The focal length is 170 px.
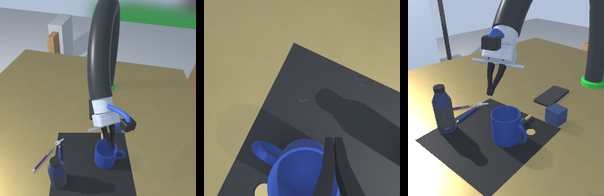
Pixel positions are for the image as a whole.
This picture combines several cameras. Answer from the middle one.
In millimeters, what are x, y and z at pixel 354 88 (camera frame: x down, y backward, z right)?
(-16, -270, 87)

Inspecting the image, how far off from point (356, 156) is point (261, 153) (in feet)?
0.48

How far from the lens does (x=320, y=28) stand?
0.28m

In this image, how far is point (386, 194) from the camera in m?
0.25

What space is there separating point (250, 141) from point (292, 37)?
0.18 meters

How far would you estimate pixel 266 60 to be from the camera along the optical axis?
0.28 metres

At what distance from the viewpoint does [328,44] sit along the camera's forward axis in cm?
27.9

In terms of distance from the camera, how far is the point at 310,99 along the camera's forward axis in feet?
0.88

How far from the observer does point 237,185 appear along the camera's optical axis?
25.7 centimetres

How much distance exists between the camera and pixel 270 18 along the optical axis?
286mm

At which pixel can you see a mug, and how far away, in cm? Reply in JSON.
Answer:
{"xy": [293, 167], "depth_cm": 25.4}

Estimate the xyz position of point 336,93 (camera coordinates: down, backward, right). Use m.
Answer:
(-0.007, -0.269, 0.057)

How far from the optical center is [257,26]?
285mm

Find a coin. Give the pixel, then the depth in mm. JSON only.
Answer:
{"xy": [261, 190], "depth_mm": 253}
